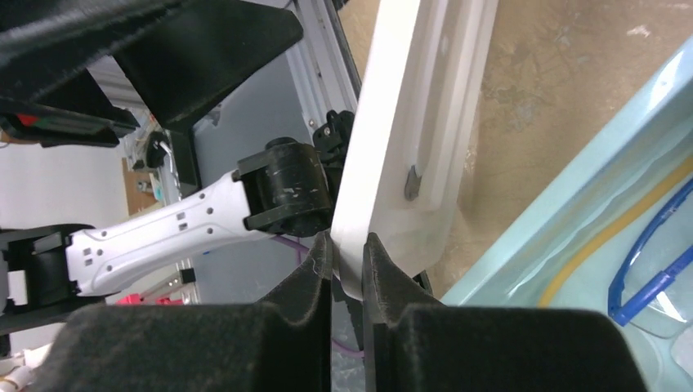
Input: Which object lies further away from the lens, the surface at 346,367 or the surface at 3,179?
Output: surface at 3,179
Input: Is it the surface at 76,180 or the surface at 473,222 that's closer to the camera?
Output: surface at 473,222
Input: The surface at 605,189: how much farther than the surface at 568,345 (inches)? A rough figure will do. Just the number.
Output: 7
